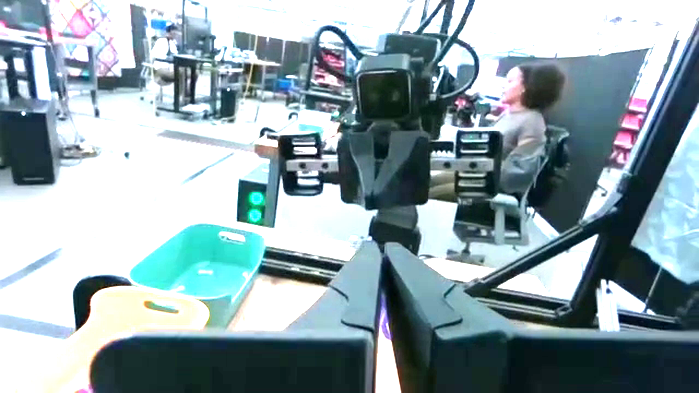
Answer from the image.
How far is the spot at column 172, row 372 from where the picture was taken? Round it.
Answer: 3 centimetres
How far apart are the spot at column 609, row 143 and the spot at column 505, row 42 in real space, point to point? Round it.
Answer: 210 centimetres
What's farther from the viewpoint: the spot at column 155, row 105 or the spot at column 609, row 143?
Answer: The spot at column 155, row 105
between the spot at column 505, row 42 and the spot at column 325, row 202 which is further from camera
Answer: The spot at column 505, row 42
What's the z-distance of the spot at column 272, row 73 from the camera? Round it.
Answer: 508 centimetres
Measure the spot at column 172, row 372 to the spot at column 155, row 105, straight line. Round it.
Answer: 630 centimetres
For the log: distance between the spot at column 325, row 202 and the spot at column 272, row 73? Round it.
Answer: 405 centimetres
